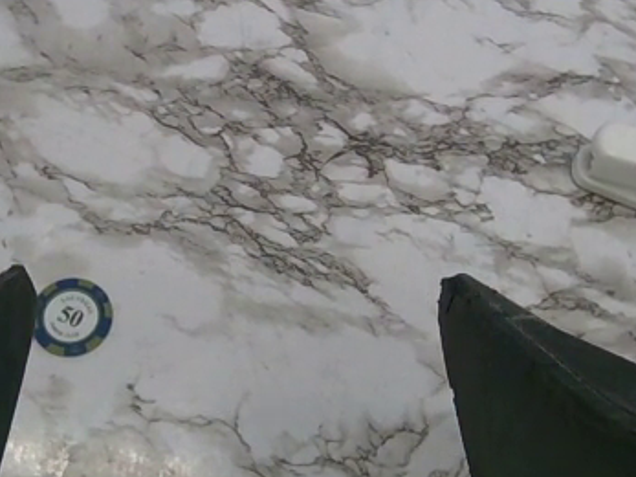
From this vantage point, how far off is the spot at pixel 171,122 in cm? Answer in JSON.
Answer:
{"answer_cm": 40.8}
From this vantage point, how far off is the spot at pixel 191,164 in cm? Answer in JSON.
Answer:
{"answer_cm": 39.9}
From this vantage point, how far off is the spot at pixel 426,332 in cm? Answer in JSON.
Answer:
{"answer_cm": 38.6}
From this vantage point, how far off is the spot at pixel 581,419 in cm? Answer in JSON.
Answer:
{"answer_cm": 8.7}
